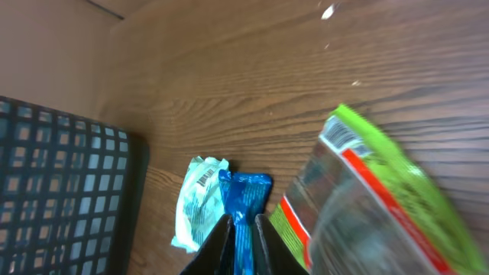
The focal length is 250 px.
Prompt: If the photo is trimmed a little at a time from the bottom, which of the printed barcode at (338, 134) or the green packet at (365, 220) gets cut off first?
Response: the green packet

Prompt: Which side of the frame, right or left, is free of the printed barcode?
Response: left

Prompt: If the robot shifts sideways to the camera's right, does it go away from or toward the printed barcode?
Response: toward

